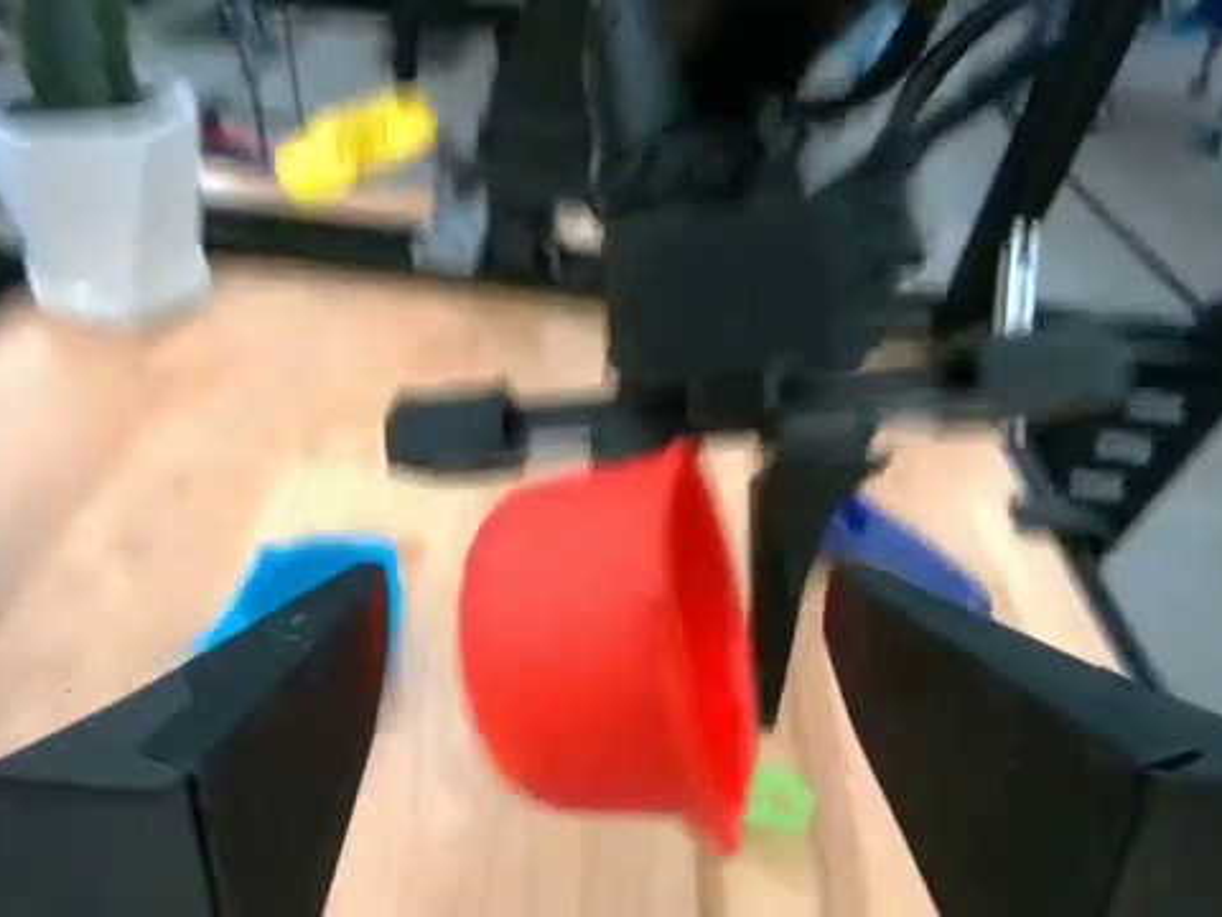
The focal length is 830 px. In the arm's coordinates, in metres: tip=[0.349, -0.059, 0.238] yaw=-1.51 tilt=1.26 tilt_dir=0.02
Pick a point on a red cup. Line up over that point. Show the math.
Red cup: pixel (607, 645)
Spot straight below the gripper: below the image
Offset right in the image ≈ 0.008 m
Offset up in the image ≈ 0.021 m
Image right, in the arm's axes = (cos(yaw), sin(yaw)) = (cos(-1.51), sin(-1.51)) = (0.061, -0.998)
Image up, in the arm's axes = (-sin(yaw), cos(yaw)) = (0.998, 0.061)
Move = offset right · image right + offset up · image up = 0.008 · (0.061, -0.998) + 0.021 · (0.998, 0.061) = (0.021, -0.007) m
Goal = tip + move = (0.349, -0.059) + (0.021, -0.007) = (0.370, -0.066) m
Distance to move = √(0.021² + (-0.007)²) = 0.022 m
Already lined up (within 0.02 m)? 0.022 ≥ 0.02, so no
